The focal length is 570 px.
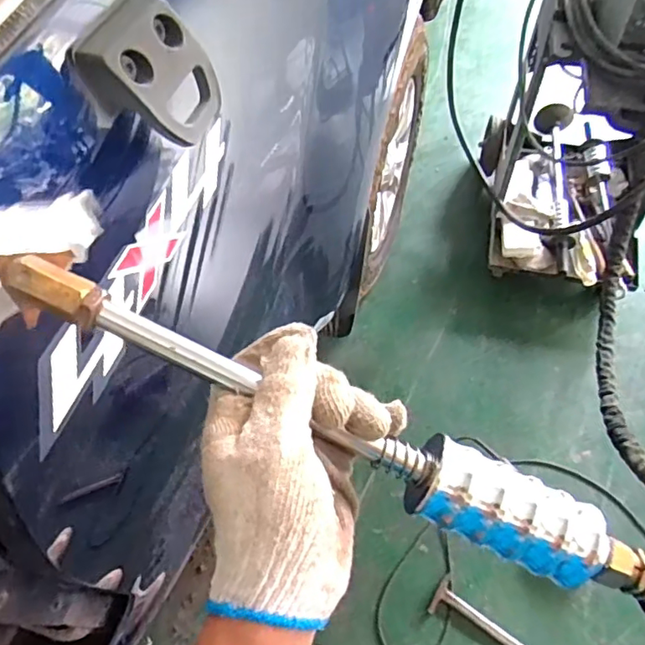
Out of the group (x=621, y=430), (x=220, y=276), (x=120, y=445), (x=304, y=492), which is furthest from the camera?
(x=621, y=430)

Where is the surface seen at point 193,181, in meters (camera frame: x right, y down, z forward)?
(-0.104, -0.114, 0.460)

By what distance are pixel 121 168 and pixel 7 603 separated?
1.084 feet

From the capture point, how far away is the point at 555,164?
1.610m

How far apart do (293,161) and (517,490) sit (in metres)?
0.466

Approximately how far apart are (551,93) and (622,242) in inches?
28.28

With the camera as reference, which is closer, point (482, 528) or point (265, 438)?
point (265, 438)

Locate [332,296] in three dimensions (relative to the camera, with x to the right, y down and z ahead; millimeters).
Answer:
(18, -45, 970)

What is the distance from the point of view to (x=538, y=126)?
5.481 ft

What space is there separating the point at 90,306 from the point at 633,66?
1097 millimetres

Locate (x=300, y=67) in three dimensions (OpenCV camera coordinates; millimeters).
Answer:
(-23, -266, 589)

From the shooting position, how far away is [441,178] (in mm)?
1748

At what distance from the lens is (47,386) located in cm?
35.9

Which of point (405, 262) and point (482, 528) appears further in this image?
point (405, 262)

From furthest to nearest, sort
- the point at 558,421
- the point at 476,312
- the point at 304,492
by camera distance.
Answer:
the point at 476,312
the point at 558,421
the point at 304,492

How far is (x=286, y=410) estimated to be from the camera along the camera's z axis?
0.272m

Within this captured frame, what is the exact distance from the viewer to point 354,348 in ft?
5.178

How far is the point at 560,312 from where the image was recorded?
5.213ft

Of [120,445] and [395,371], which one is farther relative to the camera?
[395,371]

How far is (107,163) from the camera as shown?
37.0 cm

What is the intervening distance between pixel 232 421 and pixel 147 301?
0.190 m

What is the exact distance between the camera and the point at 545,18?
122.4cm

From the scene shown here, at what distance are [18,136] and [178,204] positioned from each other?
146 millimetres
